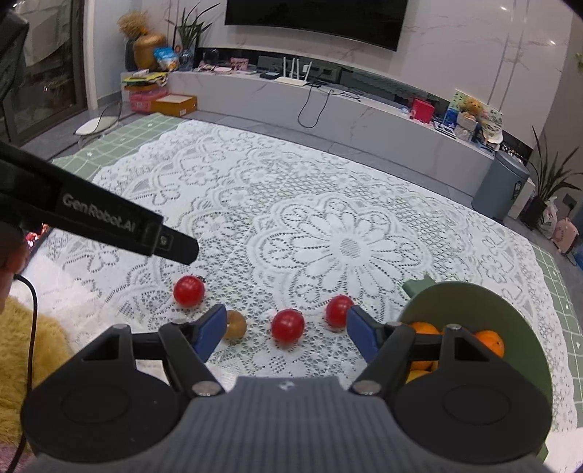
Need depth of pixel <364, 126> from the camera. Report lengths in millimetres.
1535 mm.
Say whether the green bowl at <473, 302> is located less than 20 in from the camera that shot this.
Yes.
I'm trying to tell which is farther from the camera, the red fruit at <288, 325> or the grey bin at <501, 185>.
The grey bin.
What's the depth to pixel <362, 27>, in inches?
49.2 in.
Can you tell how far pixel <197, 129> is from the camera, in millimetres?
580 mm.
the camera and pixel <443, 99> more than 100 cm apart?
Yes.
